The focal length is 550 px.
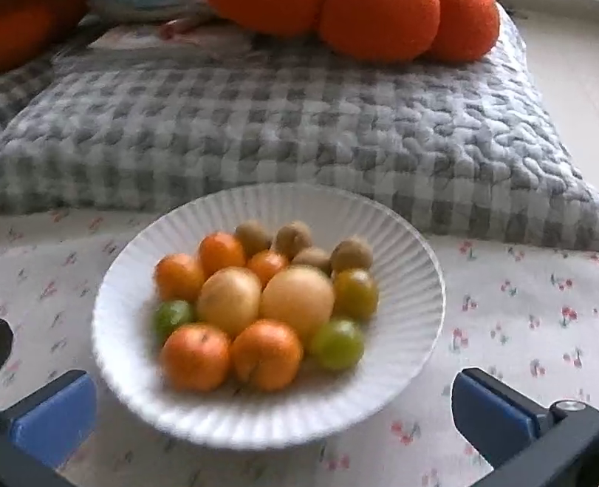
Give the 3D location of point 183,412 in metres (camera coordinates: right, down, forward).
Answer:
(-0.060, 0.089, 0.274)

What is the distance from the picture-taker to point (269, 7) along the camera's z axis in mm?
463

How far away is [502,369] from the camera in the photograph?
32.9 cm

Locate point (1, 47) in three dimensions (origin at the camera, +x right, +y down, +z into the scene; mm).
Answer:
(-362, -241, 571)

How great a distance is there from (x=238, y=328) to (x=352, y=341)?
6.5 cm

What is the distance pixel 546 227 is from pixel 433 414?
0.187 metres

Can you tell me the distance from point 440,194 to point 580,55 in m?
1.691

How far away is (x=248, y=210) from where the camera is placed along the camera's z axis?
1.315ft

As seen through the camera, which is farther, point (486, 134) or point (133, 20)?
point (133, 20)

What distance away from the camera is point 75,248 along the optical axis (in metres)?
0.426

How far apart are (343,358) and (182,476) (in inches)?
4.41

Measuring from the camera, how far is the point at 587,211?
398mm

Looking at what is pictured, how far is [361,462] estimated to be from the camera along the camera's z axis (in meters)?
0.285

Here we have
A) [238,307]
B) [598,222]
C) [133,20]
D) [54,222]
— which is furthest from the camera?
[133,20]

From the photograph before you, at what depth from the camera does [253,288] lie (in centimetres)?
32.3

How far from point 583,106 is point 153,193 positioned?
4.597 feet

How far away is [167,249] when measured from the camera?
37.4cm

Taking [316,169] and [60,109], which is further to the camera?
[60,109]

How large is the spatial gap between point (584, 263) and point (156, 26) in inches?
21.00

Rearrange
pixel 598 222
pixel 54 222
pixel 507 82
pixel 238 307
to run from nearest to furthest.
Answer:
pixel 238 307, pixel 598 222, pixel 54 222, pixel 507 82

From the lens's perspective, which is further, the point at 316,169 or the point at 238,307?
the point at 316,169

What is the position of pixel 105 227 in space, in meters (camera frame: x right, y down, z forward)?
(-0.163, -0.013, 0.445)

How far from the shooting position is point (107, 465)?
28.6 centimetres
